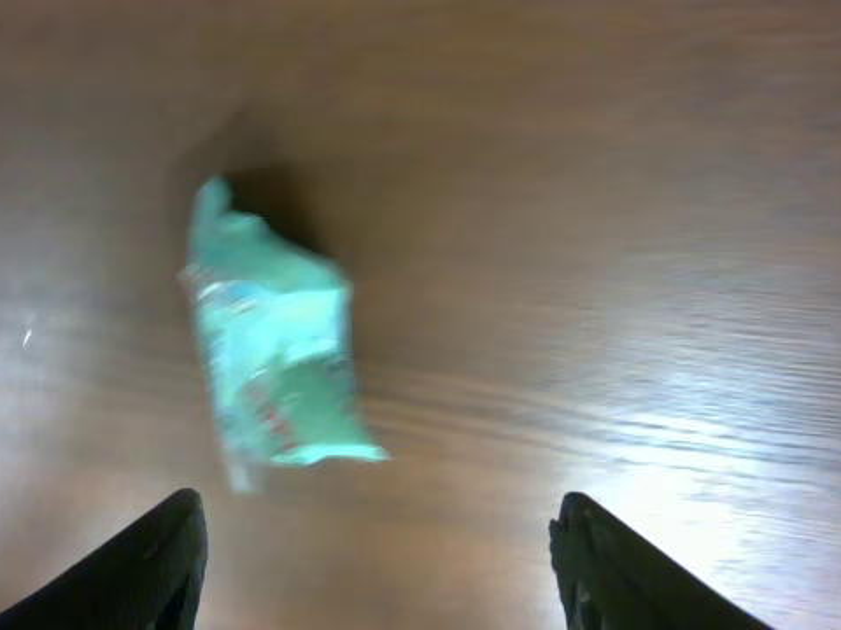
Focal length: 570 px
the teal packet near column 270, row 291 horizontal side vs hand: left
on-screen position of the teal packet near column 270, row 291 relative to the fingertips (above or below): above
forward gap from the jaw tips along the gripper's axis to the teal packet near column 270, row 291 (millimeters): 112
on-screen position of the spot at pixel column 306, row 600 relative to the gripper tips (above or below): below
